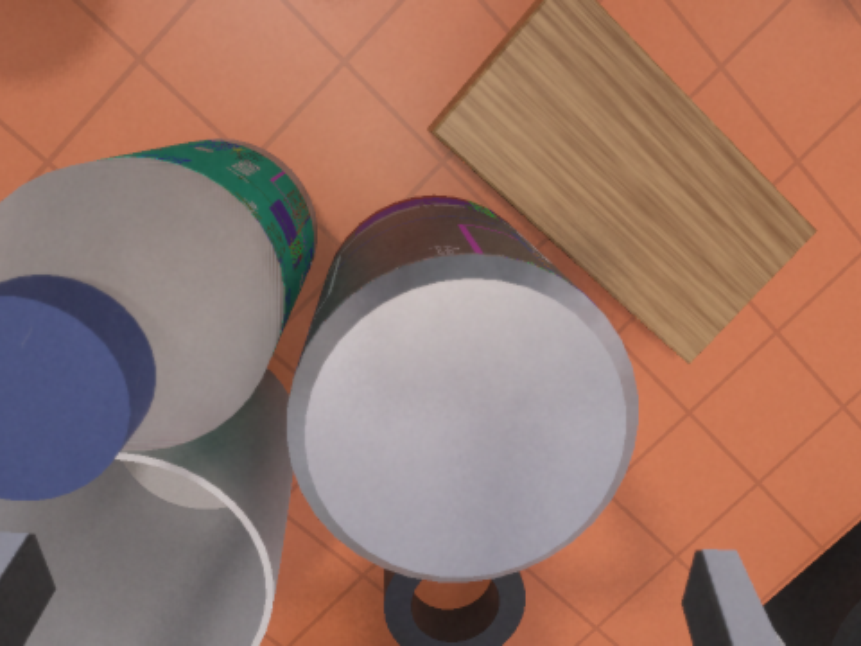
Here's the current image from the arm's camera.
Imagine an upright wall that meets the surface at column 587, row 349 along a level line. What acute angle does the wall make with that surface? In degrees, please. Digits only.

90

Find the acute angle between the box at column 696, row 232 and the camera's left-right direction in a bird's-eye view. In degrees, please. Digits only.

41

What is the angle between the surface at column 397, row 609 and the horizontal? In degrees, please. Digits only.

0

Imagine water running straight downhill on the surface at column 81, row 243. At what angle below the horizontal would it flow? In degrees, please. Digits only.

62

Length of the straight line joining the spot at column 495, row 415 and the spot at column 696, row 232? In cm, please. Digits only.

11

